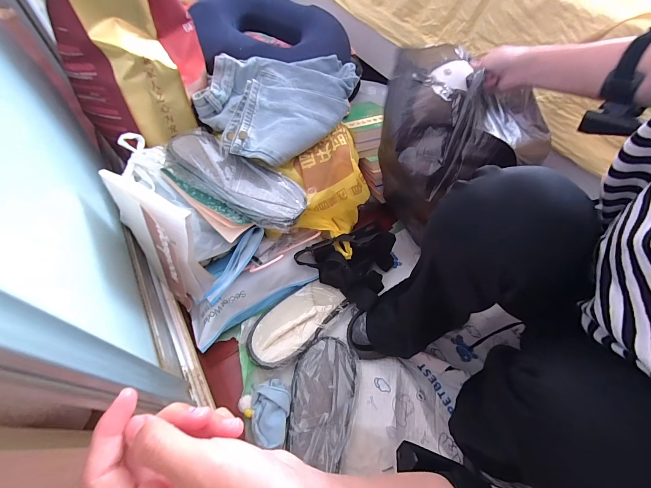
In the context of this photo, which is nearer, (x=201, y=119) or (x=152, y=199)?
(x=152, y=199)

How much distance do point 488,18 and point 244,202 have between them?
0.698 meters

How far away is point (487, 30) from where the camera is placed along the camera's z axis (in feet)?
2.254

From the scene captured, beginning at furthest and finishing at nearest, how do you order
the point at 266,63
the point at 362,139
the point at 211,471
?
the point at 362,139 > the point at 266,63 > the point at 211,471

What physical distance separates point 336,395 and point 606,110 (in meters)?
0.579

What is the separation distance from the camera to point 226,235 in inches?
19.62

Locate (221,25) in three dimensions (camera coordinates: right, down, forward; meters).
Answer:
(-0.276, -0.580, 0.780)

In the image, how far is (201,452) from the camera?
5.92 inches

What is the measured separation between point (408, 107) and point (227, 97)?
1.206ft

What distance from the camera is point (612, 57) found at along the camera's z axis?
1.214 feet

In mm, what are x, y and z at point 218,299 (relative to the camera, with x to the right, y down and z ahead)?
(-195, 102, 536)

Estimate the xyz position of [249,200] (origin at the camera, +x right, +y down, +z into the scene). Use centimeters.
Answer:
(-13.0, -7.4, 50.6)

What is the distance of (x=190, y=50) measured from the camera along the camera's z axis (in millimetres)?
543

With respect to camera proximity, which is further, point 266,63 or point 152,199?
point 266,63

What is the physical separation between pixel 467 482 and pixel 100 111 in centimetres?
73.7

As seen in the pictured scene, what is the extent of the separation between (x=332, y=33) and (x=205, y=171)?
0.571 m

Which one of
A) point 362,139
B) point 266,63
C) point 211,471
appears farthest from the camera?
point 362,139

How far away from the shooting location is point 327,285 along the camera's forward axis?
2.009 ft

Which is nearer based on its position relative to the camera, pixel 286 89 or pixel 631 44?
pixel 631 44

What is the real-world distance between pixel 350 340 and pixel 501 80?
1.712 feet

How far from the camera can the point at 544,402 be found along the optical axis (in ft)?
0.707

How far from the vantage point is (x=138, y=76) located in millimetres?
483

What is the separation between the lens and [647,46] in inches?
13.03
